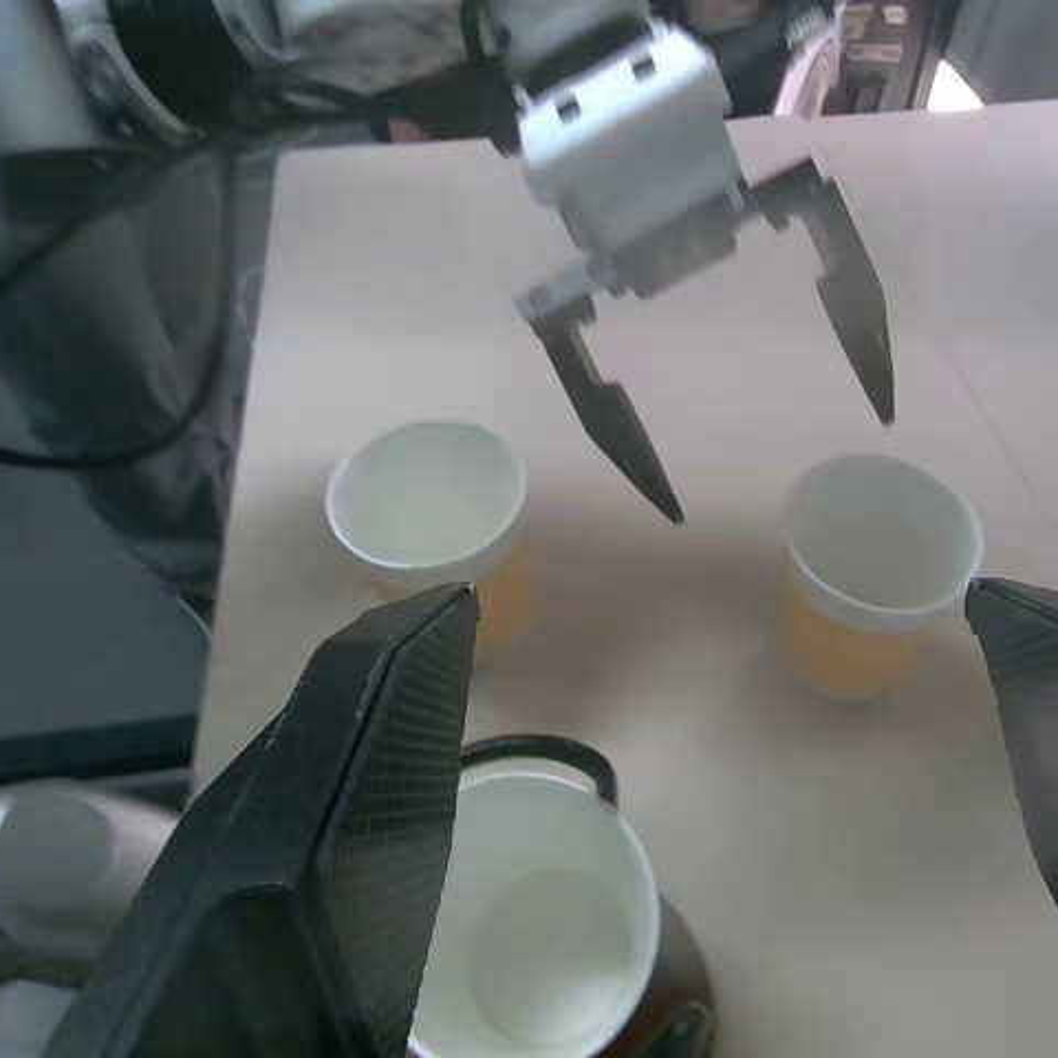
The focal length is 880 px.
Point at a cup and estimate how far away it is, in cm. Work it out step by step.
Position in the image: (884, 545)
Edges: (880, 692), (885, 456)
Span in the image = √((885 - 880)² + (692 - 456)²) = 236 px
True span ≈ 9.4 cm
Depth = focal length · true span / span in the image = 880 · 9.4 / 236 = 35.1 cm
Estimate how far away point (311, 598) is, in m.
0.39
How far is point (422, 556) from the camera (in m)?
0.36
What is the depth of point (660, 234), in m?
0.22
